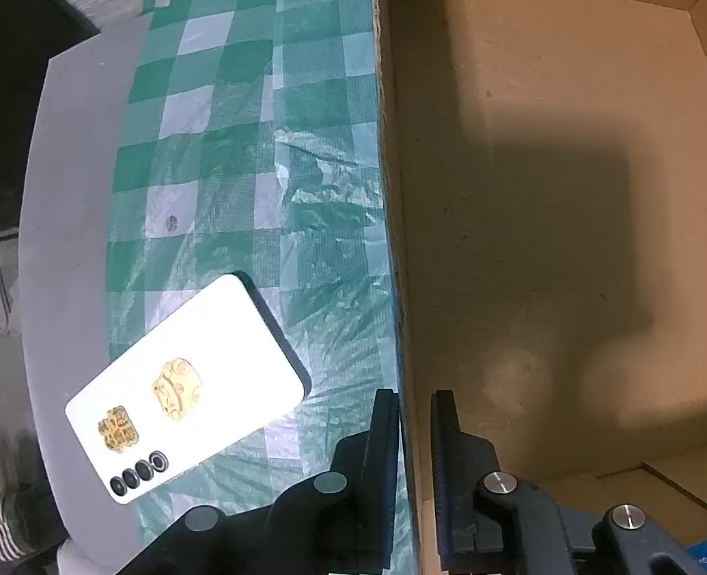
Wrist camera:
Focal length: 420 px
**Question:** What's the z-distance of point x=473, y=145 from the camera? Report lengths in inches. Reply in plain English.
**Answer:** It's roughly 7.7 in from the lens.

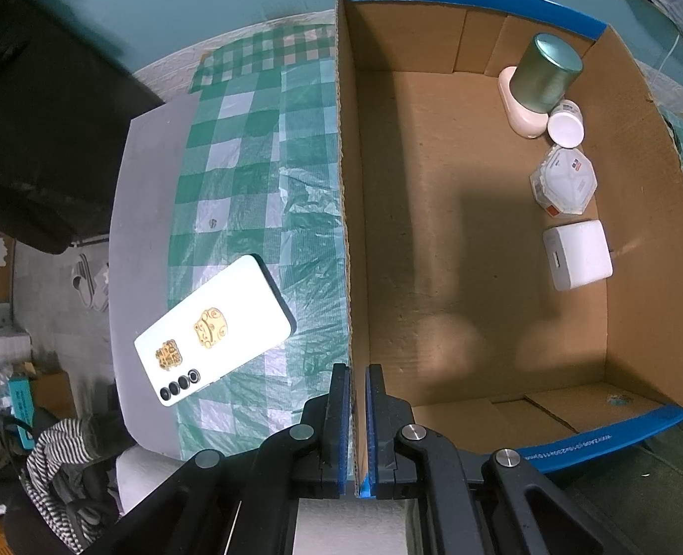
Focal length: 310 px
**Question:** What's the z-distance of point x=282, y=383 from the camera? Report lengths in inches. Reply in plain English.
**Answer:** It's roughly 9.0 in from the lens.

